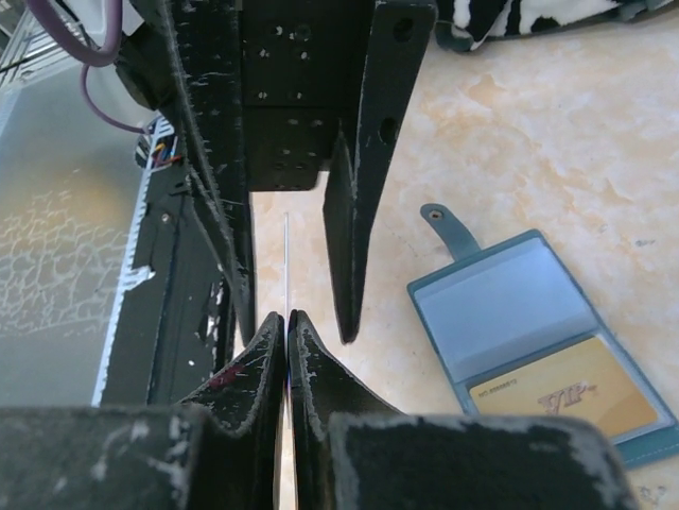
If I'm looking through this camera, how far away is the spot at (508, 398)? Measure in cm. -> 29.4
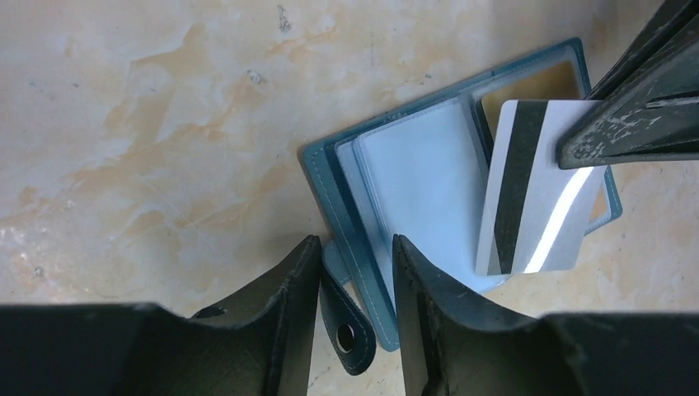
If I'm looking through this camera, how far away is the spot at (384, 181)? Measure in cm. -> 15.4
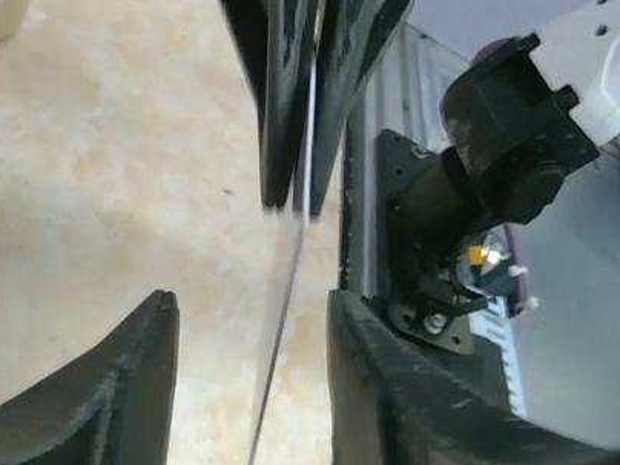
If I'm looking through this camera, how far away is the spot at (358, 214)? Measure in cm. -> 48.2
